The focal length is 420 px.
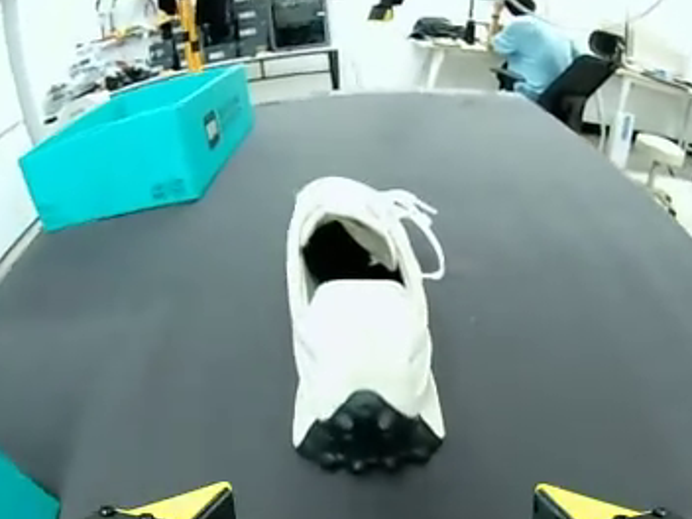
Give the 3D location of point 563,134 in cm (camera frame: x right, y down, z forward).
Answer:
(42.1, -26.8, 72.8)

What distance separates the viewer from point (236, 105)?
0.722 meters

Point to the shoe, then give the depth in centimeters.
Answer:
[360,325], 17.4 centimeters

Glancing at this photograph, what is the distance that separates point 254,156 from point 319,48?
2.236 m

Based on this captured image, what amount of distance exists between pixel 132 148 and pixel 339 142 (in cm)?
33.7

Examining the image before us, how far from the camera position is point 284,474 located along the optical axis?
8.74 inches

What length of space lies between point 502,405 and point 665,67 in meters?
4.049

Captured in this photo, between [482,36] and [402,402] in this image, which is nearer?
[402,402]

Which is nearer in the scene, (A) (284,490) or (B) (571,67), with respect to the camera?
(A) (284,490)

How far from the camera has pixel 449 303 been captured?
1.099ft

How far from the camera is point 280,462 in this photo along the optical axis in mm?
229

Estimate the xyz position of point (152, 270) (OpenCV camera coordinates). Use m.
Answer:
(-0.211, 0.005, 0.420)

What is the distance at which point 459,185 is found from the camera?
0.524m

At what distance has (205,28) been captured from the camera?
2158 mm

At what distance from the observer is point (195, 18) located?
2.117 meters

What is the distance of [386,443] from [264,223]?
327 millimetres

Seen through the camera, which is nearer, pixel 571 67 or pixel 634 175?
pixel 571 67

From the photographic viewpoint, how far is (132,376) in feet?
0.971
